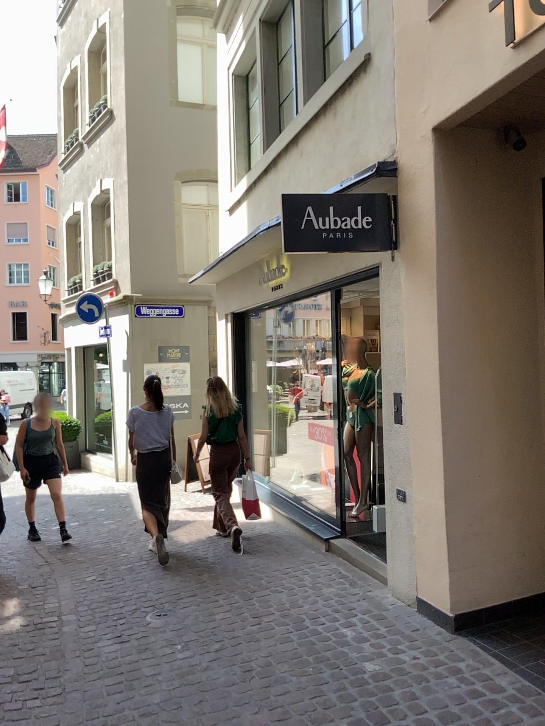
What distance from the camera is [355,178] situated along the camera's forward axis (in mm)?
3898

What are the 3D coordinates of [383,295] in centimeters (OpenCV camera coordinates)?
(71, -43, 392)

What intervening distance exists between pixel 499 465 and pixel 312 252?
5.72 ft

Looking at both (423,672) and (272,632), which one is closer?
(423,672)

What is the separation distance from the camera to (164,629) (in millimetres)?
3709

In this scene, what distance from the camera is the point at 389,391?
13.0 ft

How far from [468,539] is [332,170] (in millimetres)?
2642

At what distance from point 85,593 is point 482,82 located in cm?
418

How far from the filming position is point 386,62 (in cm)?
401

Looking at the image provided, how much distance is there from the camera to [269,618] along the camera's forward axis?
379 cm

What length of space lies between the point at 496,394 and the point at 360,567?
1.83 m

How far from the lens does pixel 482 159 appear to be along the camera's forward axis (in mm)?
3568

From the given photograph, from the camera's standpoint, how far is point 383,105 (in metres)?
4.02

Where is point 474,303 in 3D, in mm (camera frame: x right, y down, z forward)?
(1174, -337, 3537)

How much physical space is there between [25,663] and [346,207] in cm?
328

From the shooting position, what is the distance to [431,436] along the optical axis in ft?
12.0

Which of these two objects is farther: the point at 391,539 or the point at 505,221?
the point at 391,539

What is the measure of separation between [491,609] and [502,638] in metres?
0.32

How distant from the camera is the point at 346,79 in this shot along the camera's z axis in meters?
4.20

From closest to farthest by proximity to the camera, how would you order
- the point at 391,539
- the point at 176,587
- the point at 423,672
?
the point at 423,672 → the point at 391,539 → the point at 176,587

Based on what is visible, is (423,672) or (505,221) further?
(505,221)

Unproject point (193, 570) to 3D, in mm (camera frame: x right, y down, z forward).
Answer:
(-653, 1695, 4887)

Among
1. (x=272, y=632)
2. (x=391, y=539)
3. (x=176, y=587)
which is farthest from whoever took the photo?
(x=176, y=587)
